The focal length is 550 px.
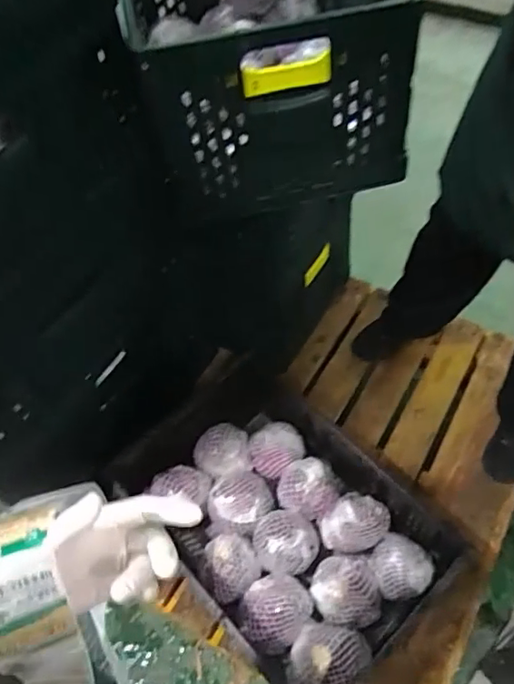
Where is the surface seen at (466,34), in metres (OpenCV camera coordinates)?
(0.935, -1.372, 2.380)

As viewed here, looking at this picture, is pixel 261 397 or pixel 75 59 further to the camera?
pixel 261 397

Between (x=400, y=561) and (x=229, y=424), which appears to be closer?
(x=400, y=561)

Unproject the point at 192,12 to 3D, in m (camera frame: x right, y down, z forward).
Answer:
(-0.137, -0.708, 1.180)

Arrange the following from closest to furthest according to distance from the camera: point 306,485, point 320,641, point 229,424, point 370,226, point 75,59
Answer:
point 75,59, point 320,641, point 306,485, point 229,424, point 370,226

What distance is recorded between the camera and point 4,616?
14.72 inches

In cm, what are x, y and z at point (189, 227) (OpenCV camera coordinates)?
(-11.8, -20.5, 98.0)

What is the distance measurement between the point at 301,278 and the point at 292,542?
21.66 inches

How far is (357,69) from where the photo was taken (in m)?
0.788

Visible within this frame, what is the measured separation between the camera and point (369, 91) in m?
0.821

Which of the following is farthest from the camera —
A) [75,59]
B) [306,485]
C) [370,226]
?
[370,226]

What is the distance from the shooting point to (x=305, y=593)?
1036 mm

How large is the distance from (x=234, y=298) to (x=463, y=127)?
535 mm

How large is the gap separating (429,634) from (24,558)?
3.071ft

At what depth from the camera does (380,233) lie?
196.8 cm

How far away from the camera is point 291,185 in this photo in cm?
88.9

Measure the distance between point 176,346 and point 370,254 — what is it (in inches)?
41.99

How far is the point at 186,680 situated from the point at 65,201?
101.0 cm

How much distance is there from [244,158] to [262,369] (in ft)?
1.796

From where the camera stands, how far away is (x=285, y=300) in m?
1.199

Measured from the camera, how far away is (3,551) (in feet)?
1.207

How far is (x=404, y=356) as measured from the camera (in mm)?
1408
